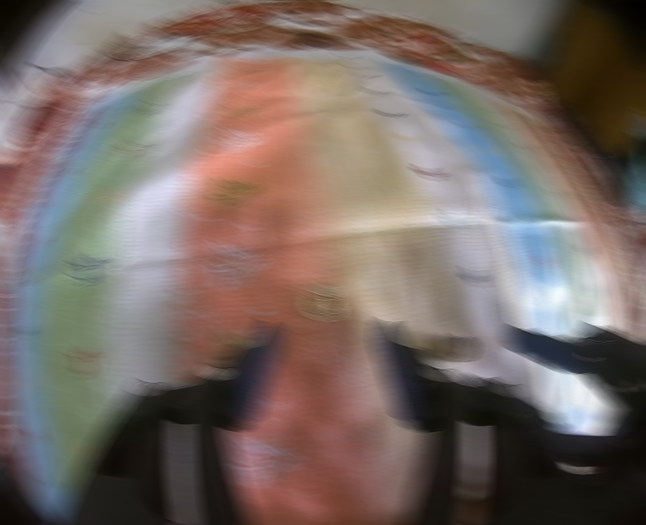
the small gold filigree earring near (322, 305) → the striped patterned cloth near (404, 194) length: 12.7 cm
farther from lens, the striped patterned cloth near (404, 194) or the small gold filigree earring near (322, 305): the striped patterned cloth
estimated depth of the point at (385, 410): 14.0 cm
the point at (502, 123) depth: 36.4 cm
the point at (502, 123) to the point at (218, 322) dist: 60.2 cm
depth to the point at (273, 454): 12.0 cm
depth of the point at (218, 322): 15.1 cm
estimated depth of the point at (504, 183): 25.3 cm
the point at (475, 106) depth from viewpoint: 36.6 cm
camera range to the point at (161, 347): 13.5 cm
